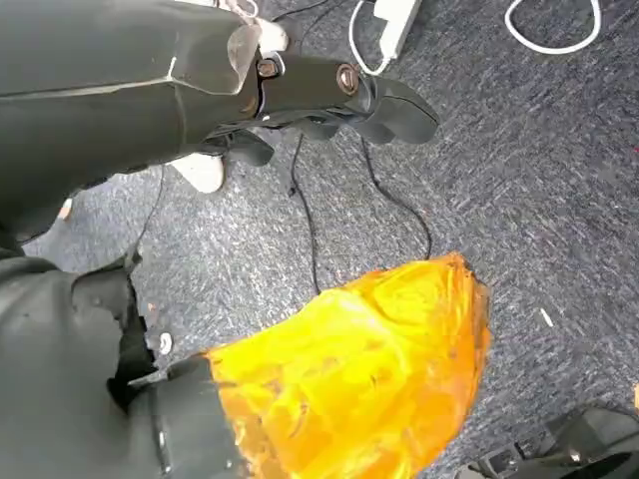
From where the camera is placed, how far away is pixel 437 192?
708 millimetres

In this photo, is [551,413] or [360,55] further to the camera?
[360,55]

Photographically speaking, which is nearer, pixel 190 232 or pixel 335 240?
pixel 335 240

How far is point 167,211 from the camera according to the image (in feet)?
3.745

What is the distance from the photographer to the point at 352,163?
2.704 feet

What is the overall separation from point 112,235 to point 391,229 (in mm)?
913

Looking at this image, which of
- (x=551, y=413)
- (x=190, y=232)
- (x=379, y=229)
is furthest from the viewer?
(x=190, y=232)

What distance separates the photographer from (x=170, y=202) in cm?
114.2

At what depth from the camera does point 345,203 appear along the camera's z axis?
813 millimetres

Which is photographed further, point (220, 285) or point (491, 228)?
point (220, 285)

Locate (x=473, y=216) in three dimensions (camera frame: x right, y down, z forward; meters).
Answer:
(0.241, -0.037, 0.663)

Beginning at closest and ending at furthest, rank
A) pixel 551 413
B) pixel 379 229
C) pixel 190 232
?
pixel 551 413 → pixel 379 229 → pixel 190 232

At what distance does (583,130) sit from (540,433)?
1.383 feet

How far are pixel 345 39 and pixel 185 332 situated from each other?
0.749 metres

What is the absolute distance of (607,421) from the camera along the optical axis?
506mm

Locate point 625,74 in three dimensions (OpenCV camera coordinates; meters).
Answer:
(0.425, -0.230, 0.582)

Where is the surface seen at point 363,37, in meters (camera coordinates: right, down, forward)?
(0.092, -0.418, 0.882)

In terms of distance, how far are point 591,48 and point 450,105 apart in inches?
8.42

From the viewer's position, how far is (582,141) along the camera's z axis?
0.596 meters

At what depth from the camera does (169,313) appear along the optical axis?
3.440ft

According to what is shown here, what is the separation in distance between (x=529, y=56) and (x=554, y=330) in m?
0.426

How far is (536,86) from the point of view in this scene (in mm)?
651

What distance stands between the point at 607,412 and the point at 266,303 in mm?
592
